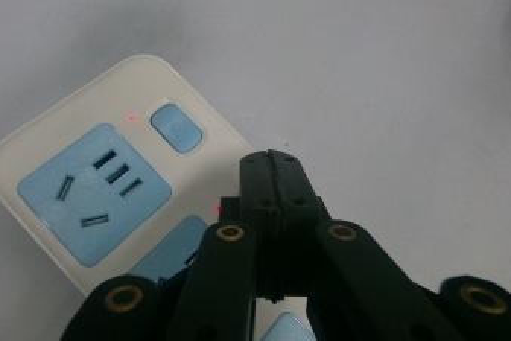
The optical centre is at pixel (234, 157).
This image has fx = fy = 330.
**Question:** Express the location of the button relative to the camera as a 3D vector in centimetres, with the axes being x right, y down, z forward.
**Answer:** [-2.0, -1.1, 11.5]

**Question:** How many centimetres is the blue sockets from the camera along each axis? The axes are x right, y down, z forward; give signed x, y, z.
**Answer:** [-4.4, 0.8, 10.3]

